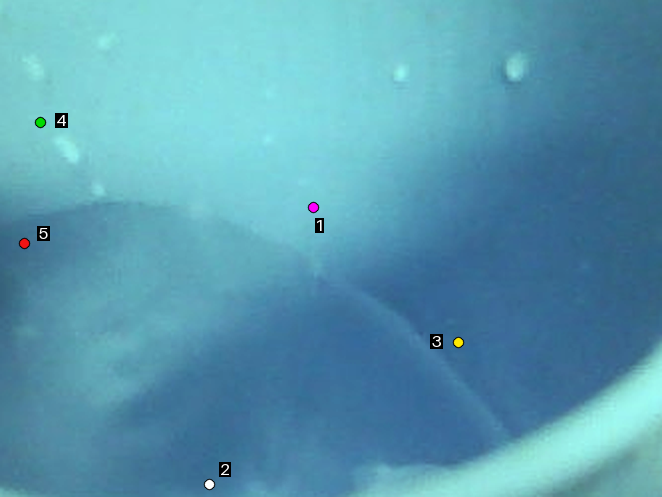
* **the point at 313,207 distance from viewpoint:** 5 inches
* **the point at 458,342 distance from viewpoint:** 5 inches
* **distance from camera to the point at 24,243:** 4 inches
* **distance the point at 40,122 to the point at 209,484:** 2 inches
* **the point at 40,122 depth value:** 4 inches
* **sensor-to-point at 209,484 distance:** 5 inches
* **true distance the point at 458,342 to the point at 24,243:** 2 inches
